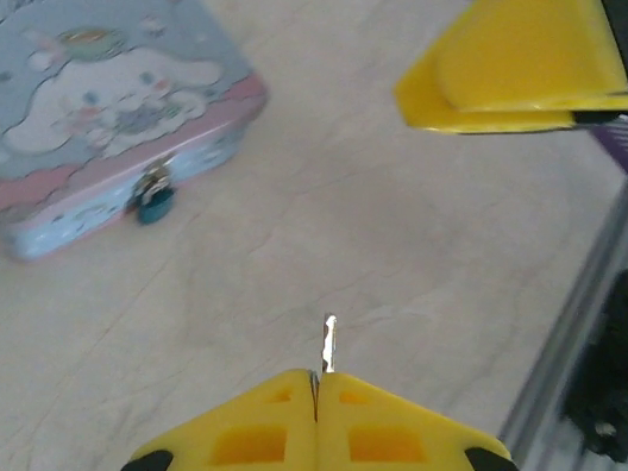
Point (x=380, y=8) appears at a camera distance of 50.3 cm.
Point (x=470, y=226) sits 43.9 cm from the camera.
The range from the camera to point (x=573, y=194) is 52.6 cm.
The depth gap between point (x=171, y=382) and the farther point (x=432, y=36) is 23.9 cm.
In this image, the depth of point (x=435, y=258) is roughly 40.7 cm.
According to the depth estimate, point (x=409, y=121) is 14.8 cm from the camera.
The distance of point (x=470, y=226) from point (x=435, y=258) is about 5.9 cm.
